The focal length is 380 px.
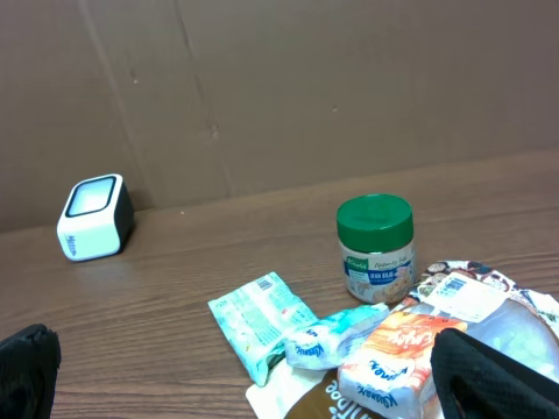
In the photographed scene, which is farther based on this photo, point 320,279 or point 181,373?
point 320,279

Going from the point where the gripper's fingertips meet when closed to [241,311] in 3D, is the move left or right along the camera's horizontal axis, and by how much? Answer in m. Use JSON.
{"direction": "left", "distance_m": 0.029}

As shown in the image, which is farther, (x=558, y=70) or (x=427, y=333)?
(x=558, y=70)

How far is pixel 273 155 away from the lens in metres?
0.613

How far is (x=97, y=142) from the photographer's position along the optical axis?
0.629 meters

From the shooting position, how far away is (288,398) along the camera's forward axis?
26.5cm

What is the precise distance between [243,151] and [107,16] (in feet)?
0.929

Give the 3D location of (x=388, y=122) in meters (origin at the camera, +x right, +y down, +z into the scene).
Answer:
(0.162, -0.130, 0.576)

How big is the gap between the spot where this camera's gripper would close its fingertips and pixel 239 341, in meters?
0.238

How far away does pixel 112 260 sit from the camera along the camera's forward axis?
1.748 feet

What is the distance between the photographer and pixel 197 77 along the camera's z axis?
56.6 cm

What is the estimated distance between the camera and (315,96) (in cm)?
56.6

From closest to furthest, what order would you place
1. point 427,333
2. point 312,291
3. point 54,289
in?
1. point 427,333
2. point 312,291
3. point 54,289

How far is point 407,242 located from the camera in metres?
0.328

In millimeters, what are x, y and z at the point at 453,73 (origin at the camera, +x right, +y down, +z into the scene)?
(241, -189, 540)

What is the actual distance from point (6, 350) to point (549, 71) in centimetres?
65.5

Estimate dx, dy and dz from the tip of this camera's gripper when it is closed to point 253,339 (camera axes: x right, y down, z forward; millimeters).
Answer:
(-15, 73, 217)

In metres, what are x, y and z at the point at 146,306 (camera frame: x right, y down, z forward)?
(-0.152, 0.111, 0.419)

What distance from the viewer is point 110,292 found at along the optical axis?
45.7 centimetres

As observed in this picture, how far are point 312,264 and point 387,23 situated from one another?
0.341 m

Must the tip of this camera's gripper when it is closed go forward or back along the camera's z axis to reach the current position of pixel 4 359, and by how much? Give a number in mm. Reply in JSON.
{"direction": "back", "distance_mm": 24}

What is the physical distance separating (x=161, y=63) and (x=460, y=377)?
1.912 feet

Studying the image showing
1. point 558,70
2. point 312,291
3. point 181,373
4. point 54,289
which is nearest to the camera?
point 181,373

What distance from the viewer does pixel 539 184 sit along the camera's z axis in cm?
48.8

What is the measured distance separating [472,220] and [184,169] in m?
0.435

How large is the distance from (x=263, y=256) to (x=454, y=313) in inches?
8.90
